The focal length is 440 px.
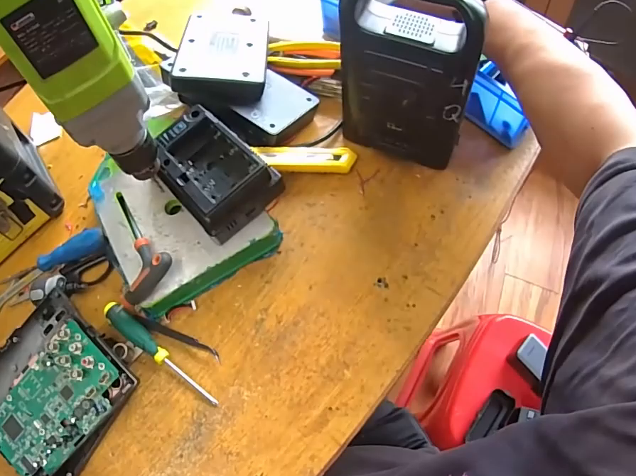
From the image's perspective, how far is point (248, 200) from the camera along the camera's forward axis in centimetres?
44.3

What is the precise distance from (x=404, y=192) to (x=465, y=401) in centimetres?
38.0

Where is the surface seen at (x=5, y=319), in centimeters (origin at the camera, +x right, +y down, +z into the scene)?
(-41.0, 9.8, 46.3)

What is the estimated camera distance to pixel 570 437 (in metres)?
0.195

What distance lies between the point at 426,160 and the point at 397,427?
36.2 cm

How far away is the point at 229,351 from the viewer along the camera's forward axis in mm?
438

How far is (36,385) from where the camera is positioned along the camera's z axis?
1.247ft

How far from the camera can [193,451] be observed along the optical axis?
395mm

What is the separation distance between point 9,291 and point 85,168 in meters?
0.201

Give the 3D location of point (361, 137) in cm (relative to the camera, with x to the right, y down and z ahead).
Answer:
(5.5, -12.2, 51.9)

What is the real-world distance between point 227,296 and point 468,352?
1.572 ft

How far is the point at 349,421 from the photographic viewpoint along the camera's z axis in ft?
1.342

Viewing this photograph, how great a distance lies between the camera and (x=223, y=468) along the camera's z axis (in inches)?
15.27

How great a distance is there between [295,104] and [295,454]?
15.68 inches

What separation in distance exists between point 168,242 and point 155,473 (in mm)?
253

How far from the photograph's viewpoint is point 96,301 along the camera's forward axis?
464 millimetres

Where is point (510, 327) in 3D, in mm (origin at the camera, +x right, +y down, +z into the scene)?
(350, 148, 718)

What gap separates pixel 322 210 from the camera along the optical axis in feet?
1.647
